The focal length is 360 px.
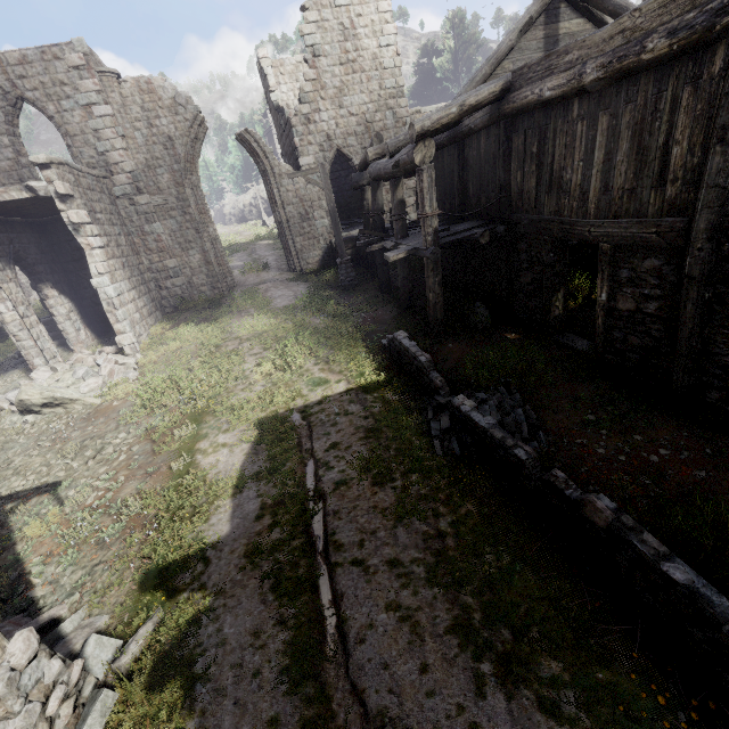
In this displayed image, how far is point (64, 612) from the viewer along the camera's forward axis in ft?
16.1

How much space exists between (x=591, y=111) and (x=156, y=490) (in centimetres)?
1023

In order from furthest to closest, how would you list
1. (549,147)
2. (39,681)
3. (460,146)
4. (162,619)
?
1. (460,146)
2. (549,147)
3. (162,619)
4. (39,681)

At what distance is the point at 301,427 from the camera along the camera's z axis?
24.3ft

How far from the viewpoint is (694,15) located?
4.60 m

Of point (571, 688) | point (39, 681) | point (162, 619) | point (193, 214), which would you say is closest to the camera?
point (571, 688)

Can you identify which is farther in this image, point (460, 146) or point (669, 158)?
point (460, 146)

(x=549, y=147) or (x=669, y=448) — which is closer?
(x=669, y=448)

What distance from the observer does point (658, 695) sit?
301 cm

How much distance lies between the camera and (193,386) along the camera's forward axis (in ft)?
30.3

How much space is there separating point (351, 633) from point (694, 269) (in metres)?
6.56

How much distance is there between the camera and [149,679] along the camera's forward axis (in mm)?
3824

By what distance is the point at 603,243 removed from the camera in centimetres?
665

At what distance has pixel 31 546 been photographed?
606 centimetres

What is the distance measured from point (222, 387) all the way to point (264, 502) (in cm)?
472

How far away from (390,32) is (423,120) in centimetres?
1385

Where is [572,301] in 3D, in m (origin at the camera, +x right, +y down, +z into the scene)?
(5.72, -1.74, 10.02)

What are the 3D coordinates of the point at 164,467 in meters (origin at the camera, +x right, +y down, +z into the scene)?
(-4.00, 2.06, 7.30)

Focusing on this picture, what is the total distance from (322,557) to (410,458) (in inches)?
77.4

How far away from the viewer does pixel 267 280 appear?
19.0 m

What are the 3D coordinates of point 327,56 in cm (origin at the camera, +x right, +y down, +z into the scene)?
(-170, -1419, 1678)

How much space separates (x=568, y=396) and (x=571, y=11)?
13.6 metres

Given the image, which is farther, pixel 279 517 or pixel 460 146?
pixel 460 146
